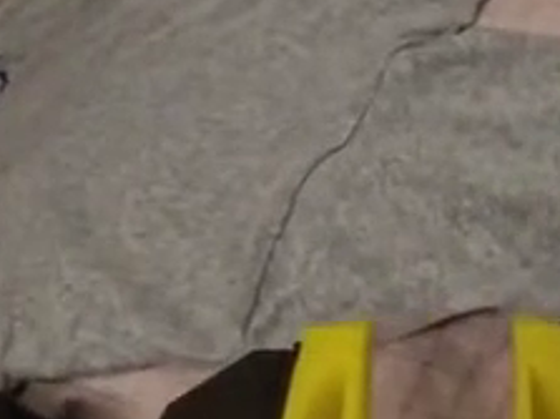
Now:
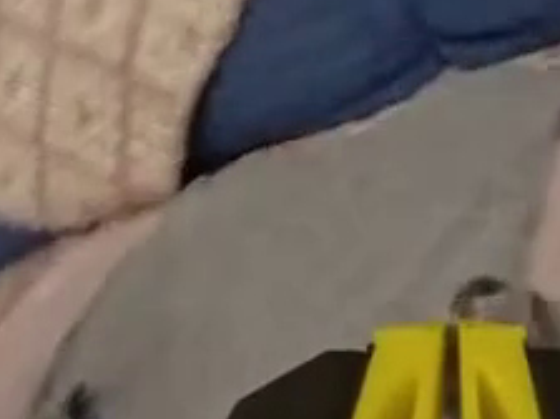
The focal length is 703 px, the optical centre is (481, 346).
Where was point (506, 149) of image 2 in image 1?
out of view
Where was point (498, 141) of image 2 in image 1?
out of view
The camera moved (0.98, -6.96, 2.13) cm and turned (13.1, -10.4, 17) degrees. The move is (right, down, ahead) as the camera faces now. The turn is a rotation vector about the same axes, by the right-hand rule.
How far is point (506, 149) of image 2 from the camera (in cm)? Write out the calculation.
Same point in image 1: out of view, so can't triangulate
Estimated depth ≈ 54.8 cm
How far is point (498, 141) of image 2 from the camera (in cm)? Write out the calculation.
Same point in image 1: out of view, so can't triangulate
Estimated depth ≈ 56.1 cm
